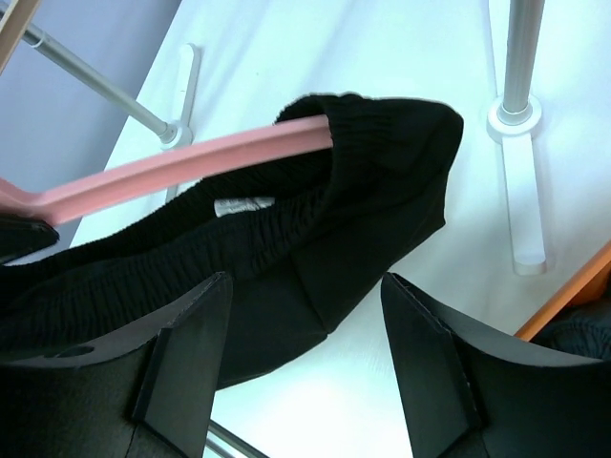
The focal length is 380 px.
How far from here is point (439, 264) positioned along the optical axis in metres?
0.442

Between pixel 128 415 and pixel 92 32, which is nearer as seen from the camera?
pixel 128 415

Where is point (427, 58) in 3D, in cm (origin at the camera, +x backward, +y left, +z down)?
(-51.8, -16.5, -24.4)

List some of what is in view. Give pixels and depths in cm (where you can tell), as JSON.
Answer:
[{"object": "shorts", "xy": [381, 162], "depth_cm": 18.3}, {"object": "pink hanger", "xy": [191, 158]}]

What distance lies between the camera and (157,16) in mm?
762

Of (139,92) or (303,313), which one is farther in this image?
(139,92)

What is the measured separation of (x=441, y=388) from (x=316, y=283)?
0.480ft

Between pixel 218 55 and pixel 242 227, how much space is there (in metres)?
0.604

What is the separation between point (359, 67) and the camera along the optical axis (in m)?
0.559

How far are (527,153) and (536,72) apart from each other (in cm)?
11.9

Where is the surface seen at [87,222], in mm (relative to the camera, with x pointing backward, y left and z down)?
(-703, 421, -19)

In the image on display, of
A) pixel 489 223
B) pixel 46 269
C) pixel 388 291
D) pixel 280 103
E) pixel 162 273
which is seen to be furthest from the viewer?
pixel 280 103

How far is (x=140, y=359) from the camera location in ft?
0.234

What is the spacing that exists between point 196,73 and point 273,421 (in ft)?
1.954

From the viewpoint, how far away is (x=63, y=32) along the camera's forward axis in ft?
2.066

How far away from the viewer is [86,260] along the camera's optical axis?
22.9 cm

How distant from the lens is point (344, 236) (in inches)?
8.23

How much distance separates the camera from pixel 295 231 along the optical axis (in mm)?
186
